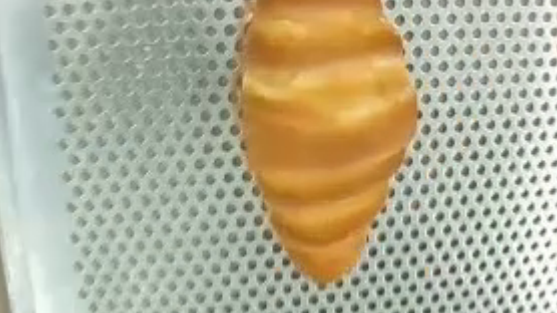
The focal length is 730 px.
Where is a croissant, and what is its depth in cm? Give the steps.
Pixel: (327, 89)
Edges: (241, 113), (411, 85)
Size in pixels = √((411 − 241)² + (113 − 85)²) = 172 px
Physical size ≈ 6.6 cm
Distance = focal length × physical size / size in pixels = 730 × 6.6 / 172 = 28.0 cm
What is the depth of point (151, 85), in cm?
29.8
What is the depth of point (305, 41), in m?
0.258
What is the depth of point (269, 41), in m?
0.263
